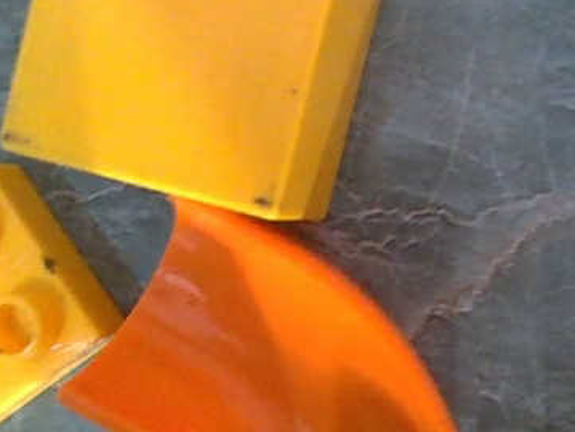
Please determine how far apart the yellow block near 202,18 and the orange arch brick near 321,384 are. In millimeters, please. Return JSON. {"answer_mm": 46}
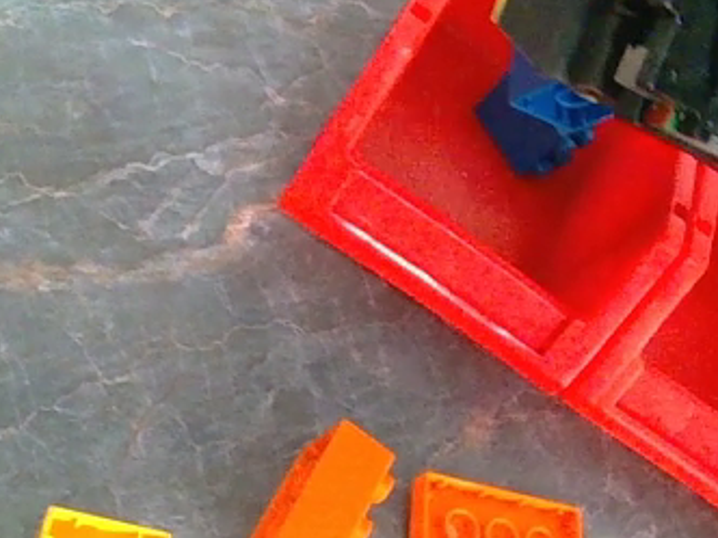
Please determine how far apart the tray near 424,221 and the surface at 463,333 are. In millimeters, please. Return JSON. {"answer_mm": 62}
